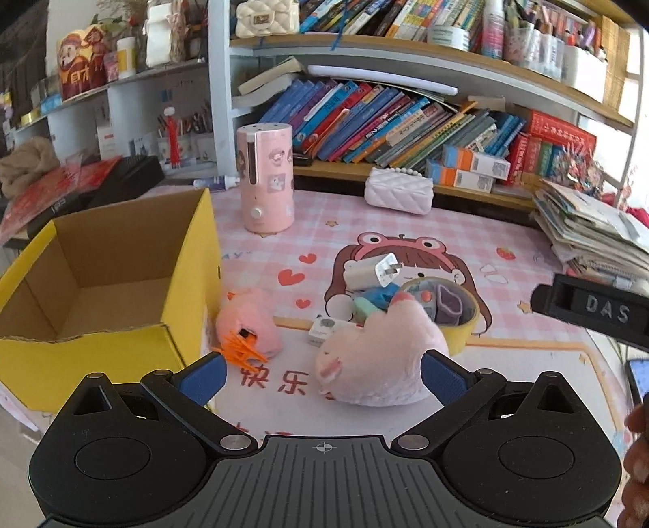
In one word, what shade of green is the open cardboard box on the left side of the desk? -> Yellow
Please identify which of the point located at <458, 321> and the open yellow cardboard box located at <122, 260> is nearest the camera. -> The point located at <458, 321>.
Is the pink plush toy located at <250, 323> farther from the camera than the pink humidifier located at <266, 183>? -> No.
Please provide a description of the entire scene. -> A desk covered with a pink checked mat bearing a cartoon girl holds an open yellow box, plush toys, a white plug adapter and a pink cylindrical device. Behind it, shelves carry rows of colourful books, small boxes and containers of stationery, while a stack of papers stands to the right. The two black jaws of a gripper occupy the foreground, and part of a hand is visible at the right edge.
Please report the distance between the lens and the white quilted purse located at <400, 191>. -> 50.3 centimeters.
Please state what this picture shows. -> The picture shows a black robotic gripper in front of a desk that holds an open cardboard box, plush toys and other small items, with shelves of books behind it.
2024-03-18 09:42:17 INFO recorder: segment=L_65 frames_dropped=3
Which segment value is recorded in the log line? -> The recorded segment value is L_65.
For this image, is pixel <419, 306> less than 10 centimeters away from the camera? -> No.
